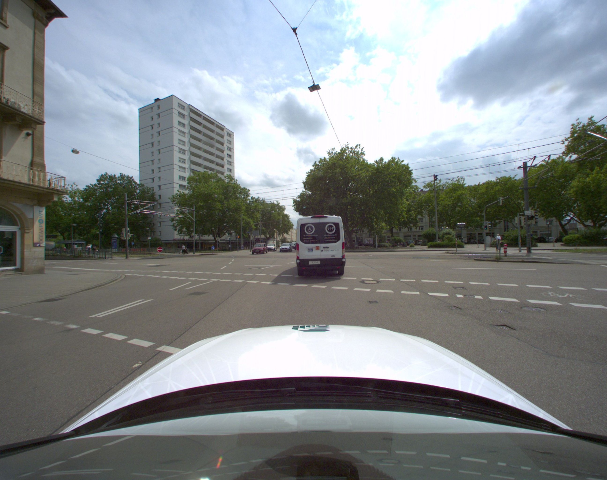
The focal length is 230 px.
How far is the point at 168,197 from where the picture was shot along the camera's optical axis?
6730 centimetres

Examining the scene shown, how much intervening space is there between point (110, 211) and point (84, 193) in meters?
7.14

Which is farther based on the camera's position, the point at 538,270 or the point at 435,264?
the point at 435,264

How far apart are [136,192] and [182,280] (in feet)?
229

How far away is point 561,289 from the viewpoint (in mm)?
6177

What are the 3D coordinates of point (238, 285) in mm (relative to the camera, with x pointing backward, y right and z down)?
(-8058, -2454, 1642)

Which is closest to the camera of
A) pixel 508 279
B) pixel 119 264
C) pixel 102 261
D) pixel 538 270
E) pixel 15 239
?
pixel 508 279

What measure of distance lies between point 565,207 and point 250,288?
6579 centimetres

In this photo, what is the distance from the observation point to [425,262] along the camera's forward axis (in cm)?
1333

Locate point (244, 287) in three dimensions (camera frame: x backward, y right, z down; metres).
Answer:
(-7.69, -2.15, 1.62)

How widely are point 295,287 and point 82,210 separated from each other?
80806 millimetres

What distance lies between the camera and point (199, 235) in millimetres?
62302

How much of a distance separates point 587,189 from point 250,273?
4837 centimetres

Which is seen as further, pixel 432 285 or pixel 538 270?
pixel 538 270

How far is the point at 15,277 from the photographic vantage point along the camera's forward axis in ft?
38.0

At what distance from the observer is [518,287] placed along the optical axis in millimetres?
6454

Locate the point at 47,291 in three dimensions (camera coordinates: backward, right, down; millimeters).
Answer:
(-8313, -9513, 1926)

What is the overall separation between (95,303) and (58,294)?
3183mm

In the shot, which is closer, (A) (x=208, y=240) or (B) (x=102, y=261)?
(B) (x=102, y=261)

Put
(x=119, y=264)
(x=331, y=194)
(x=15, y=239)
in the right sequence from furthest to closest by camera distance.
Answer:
(x=331, y=194) → (x=119, y=264) → (x=15, y=239)

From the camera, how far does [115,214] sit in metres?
58.4

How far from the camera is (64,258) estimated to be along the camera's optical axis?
3262 cm

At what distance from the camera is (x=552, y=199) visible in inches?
1861
